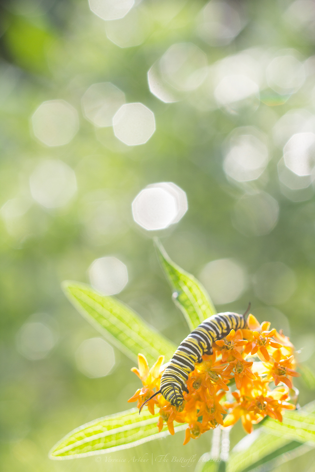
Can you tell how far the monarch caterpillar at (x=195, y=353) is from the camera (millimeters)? Roughly 119 mm.
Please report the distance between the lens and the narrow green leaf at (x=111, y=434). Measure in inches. Roughly 5.4 in.
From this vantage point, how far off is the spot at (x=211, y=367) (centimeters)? Roughly 12.8 cm.
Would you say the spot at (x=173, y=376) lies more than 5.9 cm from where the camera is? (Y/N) Y.
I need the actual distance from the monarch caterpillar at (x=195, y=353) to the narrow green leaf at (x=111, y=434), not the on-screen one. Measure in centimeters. Roughly 4.7 cm.
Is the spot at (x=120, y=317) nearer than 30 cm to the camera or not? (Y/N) Y.
